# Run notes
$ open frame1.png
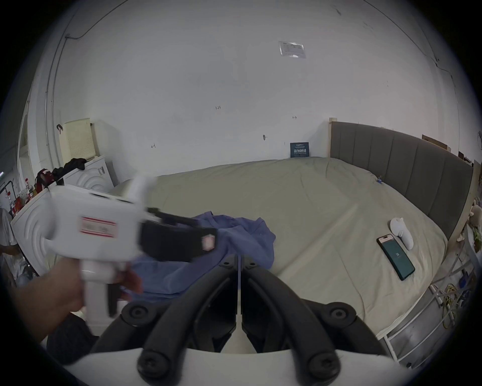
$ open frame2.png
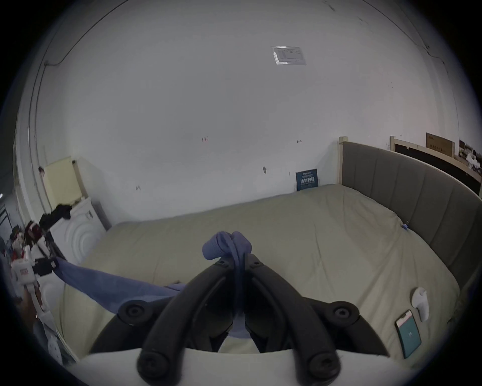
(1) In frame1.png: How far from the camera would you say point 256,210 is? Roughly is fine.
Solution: About 0.51 m
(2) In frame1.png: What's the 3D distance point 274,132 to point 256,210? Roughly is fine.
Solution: About 0.82 m
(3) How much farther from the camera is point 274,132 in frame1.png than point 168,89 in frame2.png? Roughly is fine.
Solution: 0.39 m
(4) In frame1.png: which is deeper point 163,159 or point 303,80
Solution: Point 163,159
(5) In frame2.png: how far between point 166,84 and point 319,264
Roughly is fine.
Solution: About 1.25 m
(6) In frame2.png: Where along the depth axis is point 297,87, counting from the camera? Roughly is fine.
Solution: About 0.73 m
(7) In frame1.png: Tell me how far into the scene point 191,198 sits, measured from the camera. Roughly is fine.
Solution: About 0.65 m
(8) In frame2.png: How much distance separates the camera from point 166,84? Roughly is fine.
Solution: About 0.67 m
